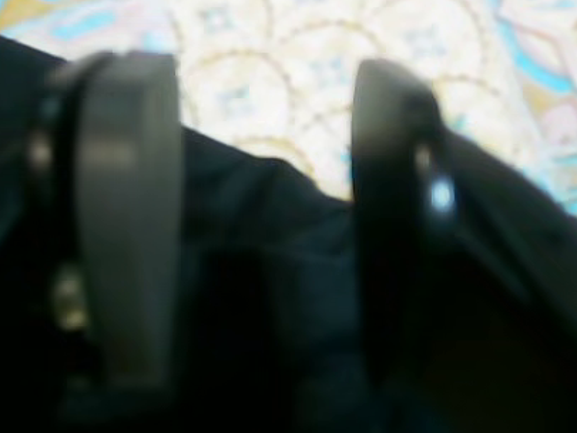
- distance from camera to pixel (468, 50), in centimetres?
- Approximately 21.8 cm.
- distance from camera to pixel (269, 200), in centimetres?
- Approximately 19.2 cm.
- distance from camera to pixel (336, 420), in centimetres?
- Approximately 17.6 cm.
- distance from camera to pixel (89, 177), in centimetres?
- Approximately 8.7 cm.
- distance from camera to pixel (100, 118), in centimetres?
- Approximately 8.8 cm.
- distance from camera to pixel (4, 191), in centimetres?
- Approximately 8.8 cm.
